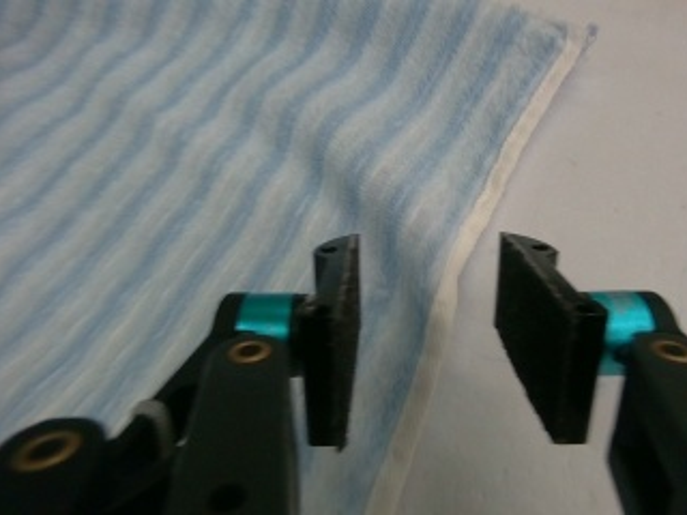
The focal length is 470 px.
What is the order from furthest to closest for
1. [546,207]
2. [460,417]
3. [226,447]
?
[546,207] → [460,417] → [226,447]

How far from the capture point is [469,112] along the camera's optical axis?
0.18 m

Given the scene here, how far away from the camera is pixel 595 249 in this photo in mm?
145

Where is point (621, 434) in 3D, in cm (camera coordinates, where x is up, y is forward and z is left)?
(-2.7, 6.7, -4.2)

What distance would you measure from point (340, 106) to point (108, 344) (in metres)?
0.12

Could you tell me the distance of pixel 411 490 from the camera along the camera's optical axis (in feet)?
0.38

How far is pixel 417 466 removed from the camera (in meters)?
0.12

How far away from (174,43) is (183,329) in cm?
14.3

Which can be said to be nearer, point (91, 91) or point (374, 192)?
point (374, 192)

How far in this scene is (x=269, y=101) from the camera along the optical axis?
0.635 ft

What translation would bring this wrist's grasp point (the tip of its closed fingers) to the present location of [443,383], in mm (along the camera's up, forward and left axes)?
(-29, 18, -10)

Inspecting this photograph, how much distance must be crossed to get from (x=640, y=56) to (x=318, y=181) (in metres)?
0.15

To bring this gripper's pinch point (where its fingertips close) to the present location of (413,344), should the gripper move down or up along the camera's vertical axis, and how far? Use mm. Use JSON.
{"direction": "down", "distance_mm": 19}

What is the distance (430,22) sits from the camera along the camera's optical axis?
0.21 m

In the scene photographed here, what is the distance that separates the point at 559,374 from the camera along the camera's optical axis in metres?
0.07

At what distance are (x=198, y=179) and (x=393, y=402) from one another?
10.7 cm

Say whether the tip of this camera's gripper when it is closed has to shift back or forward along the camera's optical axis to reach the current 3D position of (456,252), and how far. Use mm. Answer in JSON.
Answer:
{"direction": "forward", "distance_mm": 39}

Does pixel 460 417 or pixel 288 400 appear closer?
pixel 288 400

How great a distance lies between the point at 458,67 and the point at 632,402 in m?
0.17

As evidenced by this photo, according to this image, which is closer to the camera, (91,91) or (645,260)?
(645,260)

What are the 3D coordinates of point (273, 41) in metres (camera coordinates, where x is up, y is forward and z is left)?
(0.098, 0.213, 0.031)

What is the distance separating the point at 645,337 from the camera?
0.214 ft

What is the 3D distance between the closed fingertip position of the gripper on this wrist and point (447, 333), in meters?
0.03

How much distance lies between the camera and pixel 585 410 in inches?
2.85

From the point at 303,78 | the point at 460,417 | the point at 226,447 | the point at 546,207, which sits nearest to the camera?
the point at 226,447

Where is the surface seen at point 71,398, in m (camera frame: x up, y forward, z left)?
(-0.040, 0.139, 0.077)
